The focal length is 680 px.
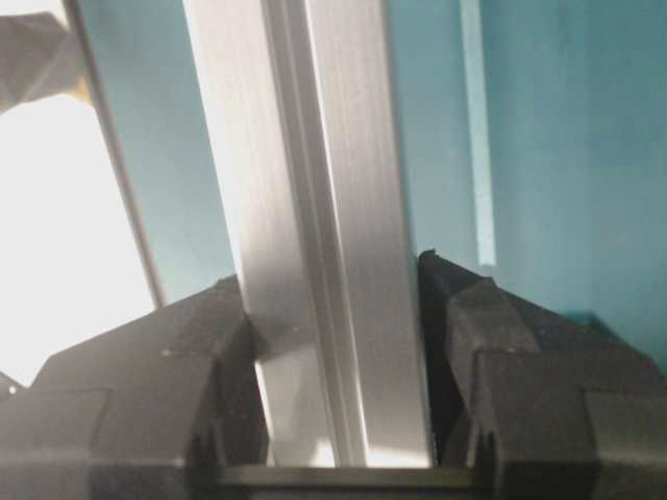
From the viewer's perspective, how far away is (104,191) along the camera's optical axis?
22.04 inches

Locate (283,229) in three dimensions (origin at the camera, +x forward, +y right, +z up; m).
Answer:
(0.109, -0.007, 0.005)

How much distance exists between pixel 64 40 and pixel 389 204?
0.48 metres

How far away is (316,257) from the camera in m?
0.11

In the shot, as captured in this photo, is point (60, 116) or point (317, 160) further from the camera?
point (60, 116)

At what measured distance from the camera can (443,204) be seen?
51.2 cm

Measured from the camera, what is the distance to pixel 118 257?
0.58 metres

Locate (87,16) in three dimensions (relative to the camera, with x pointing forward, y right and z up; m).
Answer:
(0.504, -0.180, 0.182)

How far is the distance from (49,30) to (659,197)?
0.46 m

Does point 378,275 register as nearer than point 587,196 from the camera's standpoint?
Yes

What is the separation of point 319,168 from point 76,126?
486mm

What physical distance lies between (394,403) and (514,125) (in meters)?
0.40

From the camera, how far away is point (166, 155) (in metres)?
0.54

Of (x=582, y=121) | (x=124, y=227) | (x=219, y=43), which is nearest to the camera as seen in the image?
(x=219, y=43)

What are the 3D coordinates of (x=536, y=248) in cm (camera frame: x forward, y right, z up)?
(51.2, 15.6, 0.8)

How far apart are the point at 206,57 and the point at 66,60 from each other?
18.43 inches

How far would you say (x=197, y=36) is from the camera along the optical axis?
10.2 centimetres

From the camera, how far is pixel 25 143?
0.56 metres

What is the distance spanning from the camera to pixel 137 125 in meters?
0.53

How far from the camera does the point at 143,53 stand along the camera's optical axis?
20.00 inches

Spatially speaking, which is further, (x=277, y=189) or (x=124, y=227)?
(x=124, y=227)

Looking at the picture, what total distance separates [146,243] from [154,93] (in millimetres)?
128

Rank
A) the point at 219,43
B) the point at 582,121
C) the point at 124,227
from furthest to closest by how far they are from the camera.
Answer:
1. the point at 124,227
2. the point at 582,121
3. the point at 219,43
